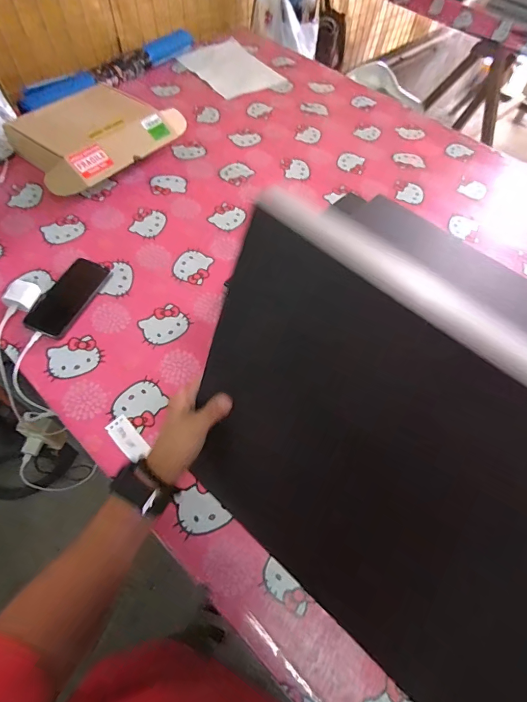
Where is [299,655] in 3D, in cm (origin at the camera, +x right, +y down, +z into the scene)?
(4.2, 35.3, 43.5)

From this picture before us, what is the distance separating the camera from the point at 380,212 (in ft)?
2.469

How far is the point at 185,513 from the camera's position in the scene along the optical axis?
1.656 feet

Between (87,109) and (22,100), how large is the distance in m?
0.155

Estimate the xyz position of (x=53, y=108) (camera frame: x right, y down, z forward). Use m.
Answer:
(-0.486, -0.561, 0.869)

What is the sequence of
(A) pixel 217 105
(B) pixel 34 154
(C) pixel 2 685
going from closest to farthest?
(C) pixel 2 685, (B) pixel 34 154, (A) pixel 217 105

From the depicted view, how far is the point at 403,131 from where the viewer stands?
1019 mm

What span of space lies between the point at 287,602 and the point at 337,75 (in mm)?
1417

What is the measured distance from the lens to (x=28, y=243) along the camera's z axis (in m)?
0.734

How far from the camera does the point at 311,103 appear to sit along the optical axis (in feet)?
3.510

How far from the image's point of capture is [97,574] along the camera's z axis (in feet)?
1.155

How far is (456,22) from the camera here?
5.274 ft

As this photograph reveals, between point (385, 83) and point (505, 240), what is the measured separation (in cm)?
153.7

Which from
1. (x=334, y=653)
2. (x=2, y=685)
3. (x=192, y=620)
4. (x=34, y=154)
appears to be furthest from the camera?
(x=34, y=154)

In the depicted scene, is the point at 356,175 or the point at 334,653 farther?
the point at 356,175

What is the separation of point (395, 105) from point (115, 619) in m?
1.394

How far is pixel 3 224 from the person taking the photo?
755 mm

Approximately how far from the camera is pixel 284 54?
122.5 cm

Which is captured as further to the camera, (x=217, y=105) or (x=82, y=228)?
(x=217, y=105)

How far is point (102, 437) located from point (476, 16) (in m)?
2.125

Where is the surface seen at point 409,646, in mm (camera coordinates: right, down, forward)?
(173, 350, 445)

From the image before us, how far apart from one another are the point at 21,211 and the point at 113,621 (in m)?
0.792

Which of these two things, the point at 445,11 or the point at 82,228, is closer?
the point at 82,228
